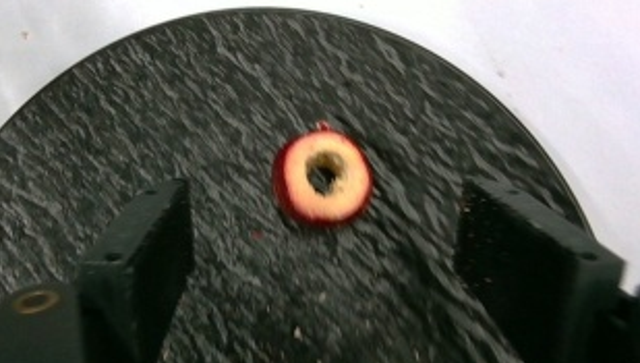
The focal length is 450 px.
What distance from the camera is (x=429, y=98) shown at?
0.146 metres

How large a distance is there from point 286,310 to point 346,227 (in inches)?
1.29

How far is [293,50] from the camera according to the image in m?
0.149

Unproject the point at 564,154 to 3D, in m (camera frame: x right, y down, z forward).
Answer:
(0.085, -0.009, 0.164)

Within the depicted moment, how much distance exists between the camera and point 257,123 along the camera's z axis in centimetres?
15.1

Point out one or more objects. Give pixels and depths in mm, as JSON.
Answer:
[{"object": "cored red fruit slice", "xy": [324, 177], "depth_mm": 136}]

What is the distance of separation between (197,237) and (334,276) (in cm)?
4.7

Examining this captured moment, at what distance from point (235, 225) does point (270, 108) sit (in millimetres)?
41

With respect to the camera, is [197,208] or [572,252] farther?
[197,208]

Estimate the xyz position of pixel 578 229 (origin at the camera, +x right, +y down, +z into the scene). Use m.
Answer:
(0.042, 0.008, 0.077)

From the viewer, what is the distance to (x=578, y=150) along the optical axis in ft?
0.538

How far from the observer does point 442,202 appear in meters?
0.145

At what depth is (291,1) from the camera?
17.6 centimetres

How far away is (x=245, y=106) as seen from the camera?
0.151 m

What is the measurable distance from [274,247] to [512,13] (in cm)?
12.5

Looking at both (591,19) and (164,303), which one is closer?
(164,303)

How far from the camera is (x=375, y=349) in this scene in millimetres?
141

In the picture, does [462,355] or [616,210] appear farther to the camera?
[616,210]
